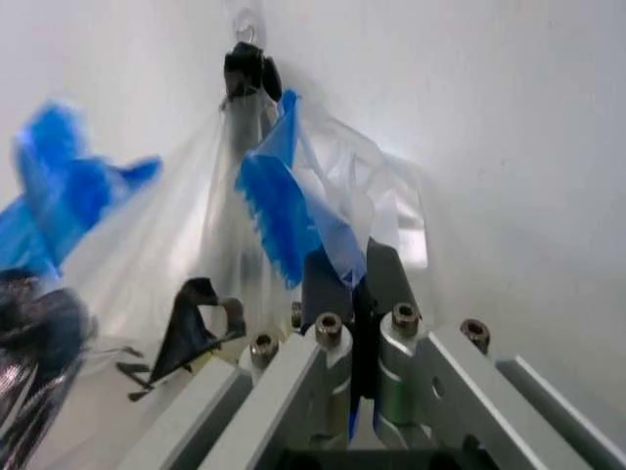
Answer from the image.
Prompt: Of the surface at <530, 85> and the surface at <53, 81>, which sits deeper in the scene?
Response: the surface at <53, 81>

Prompt: How much distance separates the camera from the surface at <603, 108> in millimeters? A rough figure will do.
Response: 283mm

Prompt: Let me know the depth of the surface at <447, 280>. In millimeters, please. A rough figure will do.
Response: 356mm

Prompt: Please report the distance between the lens and the surface at <618, 312>. In millimeters, please. A rough figure will do.
Response: 318mm

Prompt: Using depth, how far is the surface at <448, 259> from the surface at <447, 280> in millimeters? A rough figure will do.
Response: 18mm

